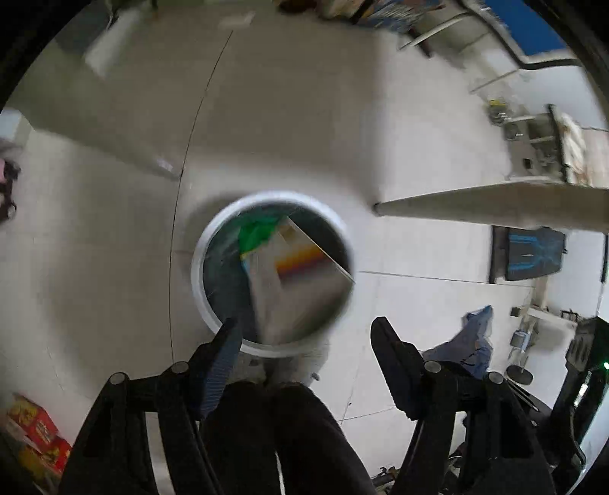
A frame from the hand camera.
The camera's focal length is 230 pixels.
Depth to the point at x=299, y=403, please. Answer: ~18.8 inches
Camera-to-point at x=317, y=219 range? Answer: ~15.6 inches
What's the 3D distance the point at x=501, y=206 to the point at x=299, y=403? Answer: ~22.4 inches
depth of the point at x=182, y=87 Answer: ~19.1 inches
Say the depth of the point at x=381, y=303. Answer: ~29.3 inches
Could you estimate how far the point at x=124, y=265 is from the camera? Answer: ~20.1 inches
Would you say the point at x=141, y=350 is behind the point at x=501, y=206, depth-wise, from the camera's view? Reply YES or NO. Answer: YES
